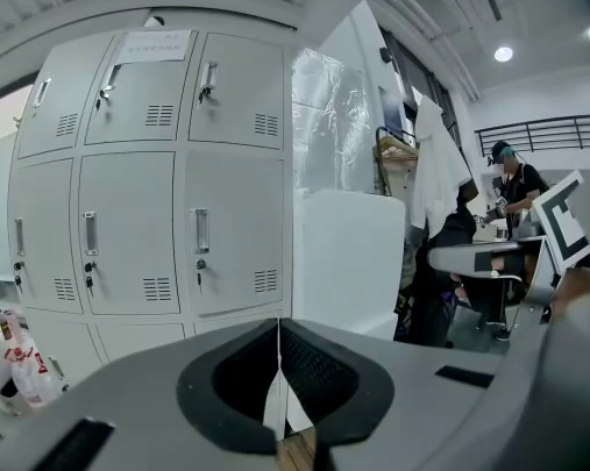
Estimate the depth separation of point (x=265, y=162) relative to point (x=299, y=389). [millimeters] Answer in JSON.
Answer: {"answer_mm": 376}
I want to know how far point (x=345, y=235) is from point (x=265, y=162). [millimeters] Answer in JSON.
Answer: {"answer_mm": 318}
Which is farther from the spot the photo was taken from, point (x=203, y=277) or point (x=275, y=262)? Answer in JSON.
Answer: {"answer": "point (x=275, y=262)"}
distance from point (x=275, y=262) to point (x=299, y=389), in millimeters? Answer in JSON.
Answer: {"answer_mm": 416}
